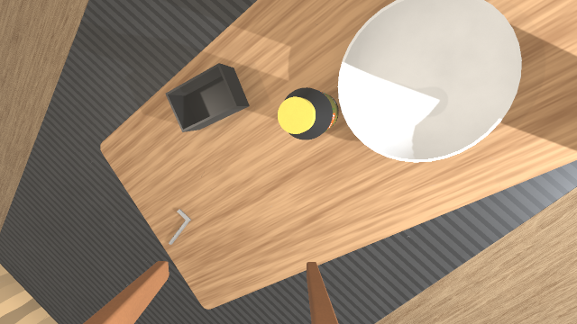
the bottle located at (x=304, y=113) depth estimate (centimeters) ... 20.1
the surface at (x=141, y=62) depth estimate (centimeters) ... 38.9
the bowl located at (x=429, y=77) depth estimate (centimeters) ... 28.6
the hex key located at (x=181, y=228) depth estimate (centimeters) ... 42.7
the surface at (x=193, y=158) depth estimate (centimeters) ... 39.8
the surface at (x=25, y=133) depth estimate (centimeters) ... 154.8
